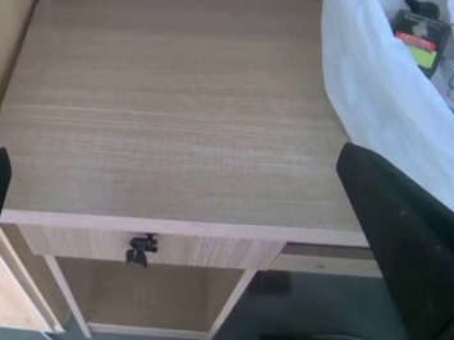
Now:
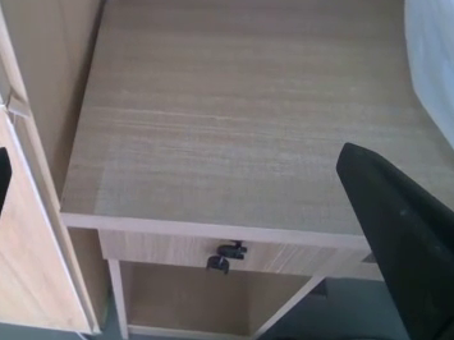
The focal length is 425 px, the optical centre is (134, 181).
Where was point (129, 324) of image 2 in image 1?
[89, 322]
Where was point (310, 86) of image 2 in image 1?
[229, 80]
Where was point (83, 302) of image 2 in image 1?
[36, 300]
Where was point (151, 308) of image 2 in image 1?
[111, 306]
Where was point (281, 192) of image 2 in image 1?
[188, 184]
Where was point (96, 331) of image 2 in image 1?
[58, 330]
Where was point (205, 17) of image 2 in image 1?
[134, 15]
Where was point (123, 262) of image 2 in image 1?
[58, 258]
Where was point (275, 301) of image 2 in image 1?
[223, 295]
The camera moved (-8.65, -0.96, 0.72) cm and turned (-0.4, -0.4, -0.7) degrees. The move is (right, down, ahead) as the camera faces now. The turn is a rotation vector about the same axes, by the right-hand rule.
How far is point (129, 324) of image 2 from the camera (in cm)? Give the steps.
Match in image 1: (89, 322)
Lens distortion: small
With the camera's turn undone = (89, 322) rotated by (0.4, 0.4, 0.7) degrees = (90, 318)
Parallax in x = 90 − 129 = -39 px
Pixels from centre = 90 − 134 = -44 px
Depth = (focal length × move right − pixels from centre × move ahead) ÷ parallax = (425 × (-8.65) − (-44) × 0.72) ÷ (-39) = (-3676.25 − (-31.68)) ÷ (-39) = -3644.57 ÷ (-39) = 93.5 cm
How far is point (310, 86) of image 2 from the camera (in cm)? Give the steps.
Match in image 1: (229, 80)
Lens distortion: small
With the camera's turn undone = (229, 80) rotated by (0.4, 0.4, 0.7) degrees = (234, 78)
Parallax in x = 234 − 310 = -76 px
Pixels from centre = 234 − 134 = 100 px
Depth = (focal length × move right − pixels from centre × move ahead) ÷ parallax = (425 × (-8.65) − 100 × 0.72) ÷ (-76) = (-3676.25 − 72) ÷ (-76) = -3748.25 ÷ (-76) = 49.3 cm
